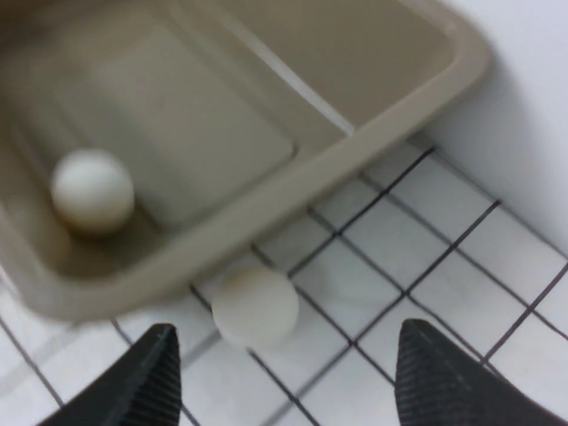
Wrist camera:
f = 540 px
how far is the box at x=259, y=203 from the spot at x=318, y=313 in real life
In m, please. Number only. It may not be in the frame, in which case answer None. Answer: 0.097
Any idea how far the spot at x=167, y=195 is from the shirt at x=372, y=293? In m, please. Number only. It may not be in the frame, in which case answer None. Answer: None
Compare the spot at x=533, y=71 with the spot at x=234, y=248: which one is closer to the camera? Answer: spot at x=234, y=248
